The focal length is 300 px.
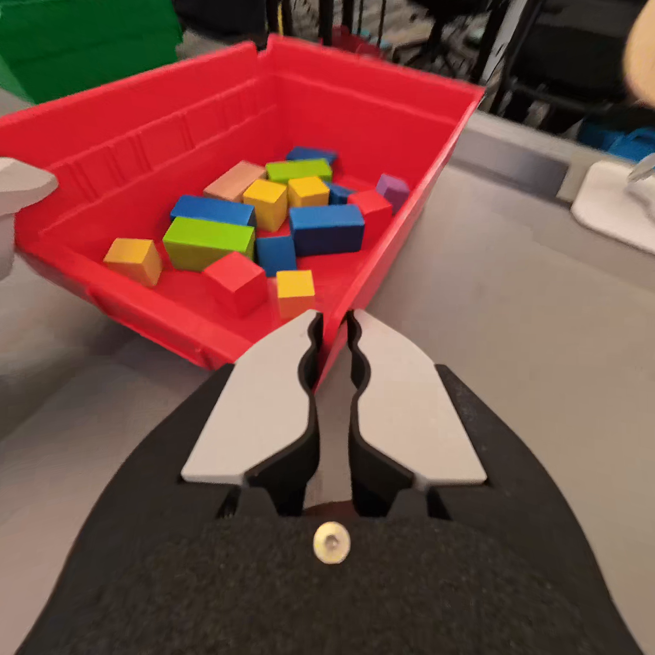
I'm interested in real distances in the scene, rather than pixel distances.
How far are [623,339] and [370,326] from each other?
0.262 meters

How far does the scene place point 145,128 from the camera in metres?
0.223

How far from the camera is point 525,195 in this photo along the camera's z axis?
350 mm

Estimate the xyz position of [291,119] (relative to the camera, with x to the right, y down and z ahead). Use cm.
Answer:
(-3.8, -22.4, 33.2)

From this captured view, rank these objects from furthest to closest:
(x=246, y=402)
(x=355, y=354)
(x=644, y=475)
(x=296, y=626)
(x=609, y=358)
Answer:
1. (x=609, y=358)
2. (x=644, y=475)
3. (x=355, y=354)
4. (x=246, y=402)
5. (x=296, y=626)

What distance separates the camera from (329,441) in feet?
0.613

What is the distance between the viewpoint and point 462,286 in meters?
0.266

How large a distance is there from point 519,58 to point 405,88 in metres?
1.444

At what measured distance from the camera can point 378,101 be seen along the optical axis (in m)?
0.284

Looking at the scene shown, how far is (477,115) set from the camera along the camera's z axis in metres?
0.464

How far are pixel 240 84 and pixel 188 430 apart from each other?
328 millimetres

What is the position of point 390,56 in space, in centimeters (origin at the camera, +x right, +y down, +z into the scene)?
(55.5, -232.9, 263.9)

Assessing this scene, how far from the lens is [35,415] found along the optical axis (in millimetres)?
190

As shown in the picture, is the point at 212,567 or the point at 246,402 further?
the point at 246,402

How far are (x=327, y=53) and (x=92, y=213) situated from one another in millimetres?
246

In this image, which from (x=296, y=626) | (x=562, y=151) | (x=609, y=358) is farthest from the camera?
(x=562, y=151)

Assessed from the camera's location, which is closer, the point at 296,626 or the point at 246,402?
the point at 296,626

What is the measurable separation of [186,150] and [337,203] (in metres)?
0.134

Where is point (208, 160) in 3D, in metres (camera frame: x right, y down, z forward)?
(-0.107, -0.150, 0.278)

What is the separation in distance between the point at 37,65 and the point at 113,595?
68.0 cm

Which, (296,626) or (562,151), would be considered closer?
(296,626)

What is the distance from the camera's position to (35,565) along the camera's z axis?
149 mm

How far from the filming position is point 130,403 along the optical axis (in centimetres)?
19.6
